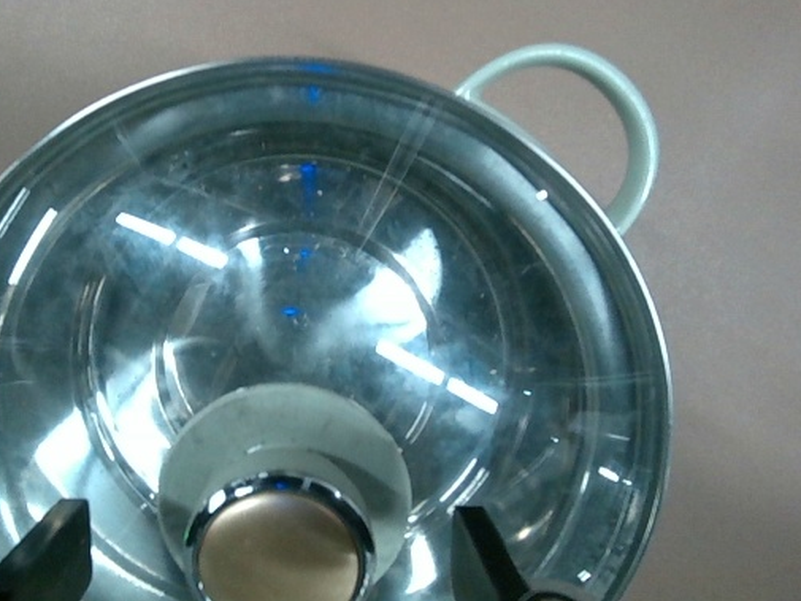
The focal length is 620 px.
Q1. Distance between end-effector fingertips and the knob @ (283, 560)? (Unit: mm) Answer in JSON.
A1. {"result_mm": 30}

